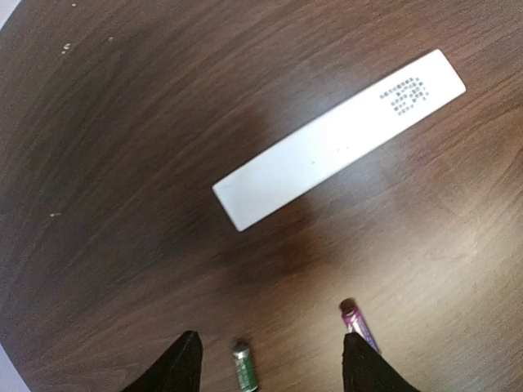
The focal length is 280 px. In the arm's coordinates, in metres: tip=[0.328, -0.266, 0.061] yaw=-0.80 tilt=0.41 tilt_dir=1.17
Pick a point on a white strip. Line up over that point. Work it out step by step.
White strip: at (378, 113)
Spot straight below the gripper: (287, 294)
Gap right in the picture: about 0.047 m
Gap up in the picture: about 0.098 m
Picture right, in the arm's axes = (cos(yaw), sin(yaw)) = (cos(-0.80), sin(-0.80)) = (0.697, -0.717)
Picture up, in the arm's axes = (-sin(yaw), cos(yaw)) = (0.717, 0.697)
Move = gap right * picture right + gap up * picture up = 0.047 * (0.697, -0.717) + 0.098 * (0.717, 0.697) = (0.103, 0.035) m
Goal = tip + move = (0.328, -0.266) + (0.103, 0.035) = (0.431, -0.231) m
Distance to move = sqrt(0.103^2 + 0.035^2) = 0.109 m
Lined up to begin with (within 0.02 m)? 0.109 >= 0.02, so no
